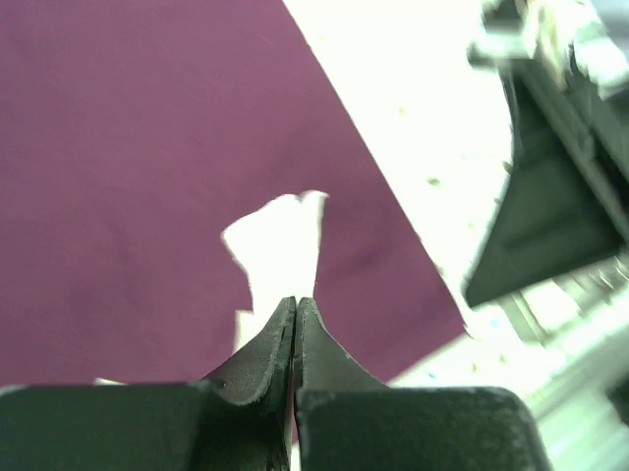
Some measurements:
What's the depth of the point at [564, 96] in this frame? I need it in cm. Just the number.
15.9
What's the depth of the point at [179, 226] in this frame? I need it in cm. Just the number.
39.2
What's the depth of the point at [154, 71] in this frame? I need it in cm. Just the number.
42.4
What's the depth of the point at [200, 336] in this frame? I need it in cm. Just the number.
37.2
What's the depth of the point at [74, 201] in this frame? I need it in cm. Just the number.
37.4
What's the depth of the point at [192, 199] in this frame? I need it in cm. Just the number.
40.1
How much is the distance from the point at [192, 199] to the point at [546, 219]? I need it in cm. Just the number.
33.1
Report the depth value at the point at [546, 219]. I need it in cm. Just the number.
17.2
